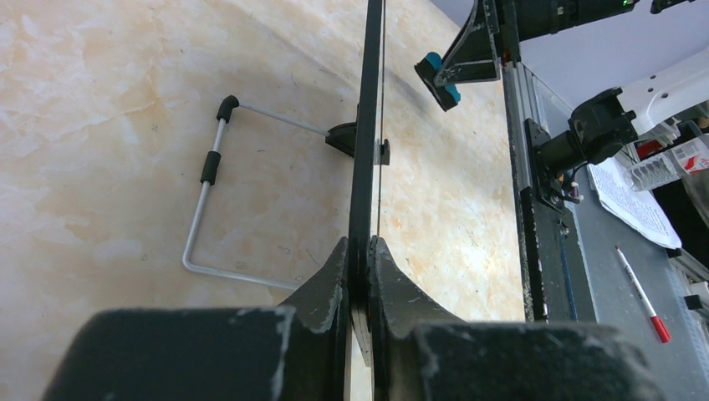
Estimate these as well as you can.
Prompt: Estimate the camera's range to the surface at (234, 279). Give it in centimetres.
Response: 25.5

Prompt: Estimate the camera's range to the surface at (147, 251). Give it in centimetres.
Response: 23.1

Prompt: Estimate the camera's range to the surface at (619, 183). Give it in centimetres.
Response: 82.0

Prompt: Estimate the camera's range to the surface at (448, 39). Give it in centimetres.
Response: 62.1

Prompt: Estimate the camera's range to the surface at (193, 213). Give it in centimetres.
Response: 25.9

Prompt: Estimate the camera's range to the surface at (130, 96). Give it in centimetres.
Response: 26.7

